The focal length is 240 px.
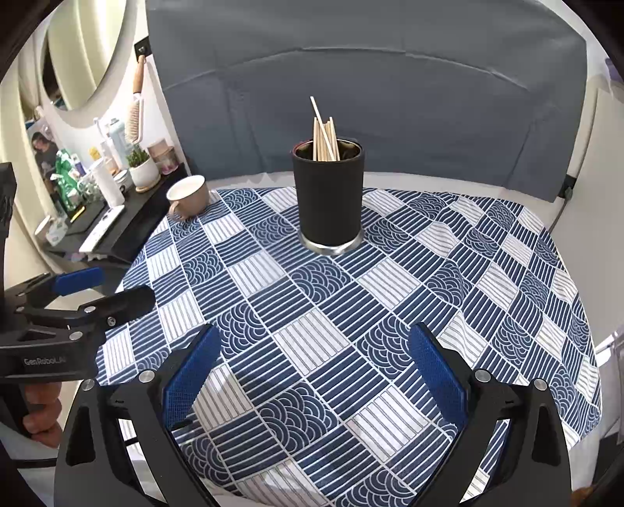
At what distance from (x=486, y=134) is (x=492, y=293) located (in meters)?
0.39

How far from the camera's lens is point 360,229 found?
1.361ft

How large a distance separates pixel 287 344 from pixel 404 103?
0.52m

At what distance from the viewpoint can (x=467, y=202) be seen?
46.3 cm

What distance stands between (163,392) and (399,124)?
0.58m

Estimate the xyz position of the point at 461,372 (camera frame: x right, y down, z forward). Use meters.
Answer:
(0.056, 0.042, 0.070)

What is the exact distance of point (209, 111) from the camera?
18.86 inches

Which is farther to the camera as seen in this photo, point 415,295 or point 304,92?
point 304,92

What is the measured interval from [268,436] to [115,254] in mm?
468

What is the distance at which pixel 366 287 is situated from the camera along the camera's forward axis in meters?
0.35

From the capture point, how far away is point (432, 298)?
12.88 inches

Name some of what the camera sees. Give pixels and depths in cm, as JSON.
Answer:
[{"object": "beige mug", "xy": [189, 197], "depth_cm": 46.5}, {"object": "black cylindrical utensil holder", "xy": [328, 199], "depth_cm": 33.2}]

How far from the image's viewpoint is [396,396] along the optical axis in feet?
0.79

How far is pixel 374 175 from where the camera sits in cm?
56.5

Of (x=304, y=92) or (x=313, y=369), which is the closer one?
(x=313, y=369)

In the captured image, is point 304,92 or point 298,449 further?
point 304,92

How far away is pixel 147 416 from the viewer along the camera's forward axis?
0.05 meters

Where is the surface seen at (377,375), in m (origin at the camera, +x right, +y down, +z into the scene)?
(0.081, 0.142, 0.263)
